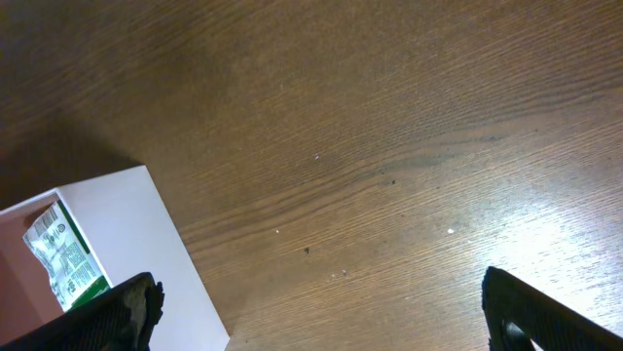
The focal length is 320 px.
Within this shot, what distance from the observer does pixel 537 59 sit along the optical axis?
9.40 inches

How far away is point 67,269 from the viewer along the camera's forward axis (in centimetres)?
26.6

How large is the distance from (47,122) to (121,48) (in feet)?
0.339

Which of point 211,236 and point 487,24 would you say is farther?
point 211,236

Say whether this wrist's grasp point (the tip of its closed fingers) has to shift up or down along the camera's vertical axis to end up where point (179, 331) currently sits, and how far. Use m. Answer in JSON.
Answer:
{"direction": "down", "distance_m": 0.092}

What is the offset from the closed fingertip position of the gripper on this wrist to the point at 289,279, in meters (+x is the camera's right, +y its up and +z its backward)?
(-0.018, -0.063, -0.200)

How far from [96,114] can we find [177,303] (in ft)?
0.602

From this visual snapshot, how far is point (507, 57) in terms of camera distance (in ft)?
0.790

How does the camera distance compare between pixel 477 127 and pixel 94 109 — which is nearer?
pixel 477 127

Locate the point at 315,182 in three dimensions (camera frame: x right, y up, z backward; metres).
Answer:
(0.006, -0.007, -0.275)

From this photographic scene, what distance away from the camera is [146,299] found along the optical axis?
88 mm

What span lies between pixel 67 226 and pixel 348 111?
26.2 centimetres

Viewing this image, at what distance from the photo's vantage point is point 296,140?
270 millimetres

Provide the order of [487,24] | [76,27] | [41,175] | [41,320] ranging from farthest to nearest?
1. [41,320]
2. [41,175]
3. [76,27]
4. [487,24]

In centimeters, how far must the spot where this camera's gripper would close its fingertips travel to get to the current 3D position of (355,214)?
18.7

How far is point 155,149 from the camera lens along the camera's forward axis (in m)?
0.285

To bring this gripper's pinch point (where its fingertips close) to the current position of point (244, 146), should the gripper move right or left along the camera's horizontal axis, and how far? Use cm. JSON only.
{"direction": "left", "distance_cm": 5.5}

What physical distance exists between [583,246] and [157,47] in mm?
397

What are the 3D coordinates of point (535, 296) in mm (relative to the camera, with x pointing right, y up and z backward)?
(53, -29, -73)

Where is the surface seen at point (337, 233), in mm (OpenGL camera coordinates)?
(25, -53, -282)

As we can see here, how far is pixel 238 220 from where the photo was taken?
0.289m

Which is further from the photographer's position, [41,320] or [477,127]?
[41,320]

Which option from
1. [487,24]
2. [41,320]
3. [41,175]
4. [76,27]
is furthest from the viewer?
[41,320]

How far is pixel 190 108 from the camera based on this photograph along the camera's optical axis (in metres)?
0.274

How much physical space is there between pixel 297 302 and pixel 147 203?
0.163m

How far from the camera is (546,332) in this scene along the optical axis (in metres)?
0.068

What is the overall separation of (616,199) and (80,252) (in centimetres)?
44.4
